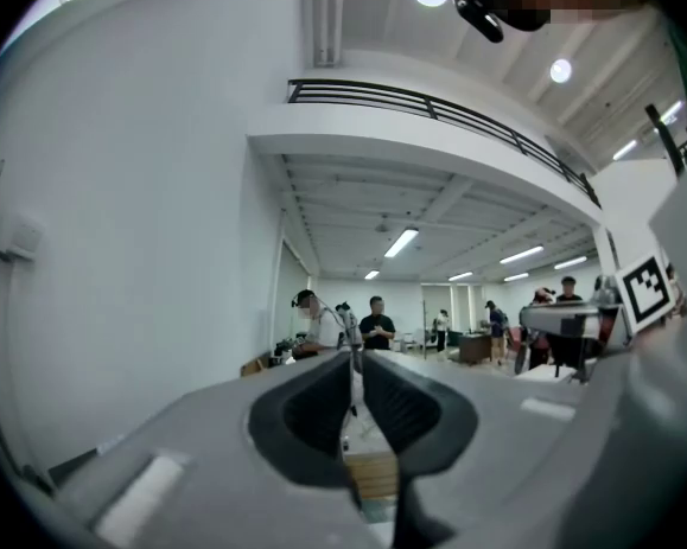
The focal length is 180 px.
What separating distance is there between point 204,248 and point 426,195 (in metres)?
2.286

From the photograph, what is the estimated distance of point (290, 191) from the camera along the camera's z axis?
188.0 centimetres

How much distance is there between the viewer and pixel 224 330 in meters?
1.041

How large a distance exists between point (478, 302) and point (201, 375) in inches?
240.12

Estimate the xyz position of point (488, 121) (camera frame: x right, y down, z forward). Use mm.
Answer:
(1811, -1899, 1374)

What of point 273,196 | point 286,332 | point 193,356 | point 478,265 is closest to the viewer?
point 193,356

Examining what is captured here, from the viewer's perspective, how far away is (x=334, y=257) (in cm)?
454.6

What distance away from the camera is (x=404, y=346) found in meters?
4.635

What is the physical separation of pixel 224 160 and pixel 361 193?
157.5cm

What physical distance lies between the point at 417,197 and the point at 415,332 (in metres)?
3.967

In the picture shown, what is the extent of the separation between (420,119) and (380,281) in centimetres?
420.9

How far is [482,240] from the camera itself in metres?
3.100

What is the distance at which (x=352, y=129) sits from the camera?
1.081m

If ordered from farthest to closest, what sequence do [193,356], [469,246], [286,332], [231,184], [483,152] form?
[469,246] → [286,332] → [483,152] → [231,184] → [193,356]

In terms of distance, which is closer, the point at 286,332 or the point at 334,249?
the point at 286,332

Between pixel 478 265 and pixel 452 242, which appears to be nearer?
pixel 452 242

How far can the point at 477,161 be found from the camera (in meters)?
1.100

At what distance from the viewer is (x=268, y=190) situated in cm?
160.4

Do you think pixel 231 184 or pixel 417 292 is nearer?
pixel 231 184

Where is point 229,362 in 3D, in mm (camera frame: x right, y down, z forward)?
(-787, 616, 1069)

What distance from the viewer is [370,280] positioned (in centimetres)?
505.0

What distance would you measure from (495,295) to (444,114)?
5252 millimetres

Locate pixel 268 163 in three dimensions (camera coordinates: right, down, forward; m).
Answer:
(-0.688, -1.001, 1.384)
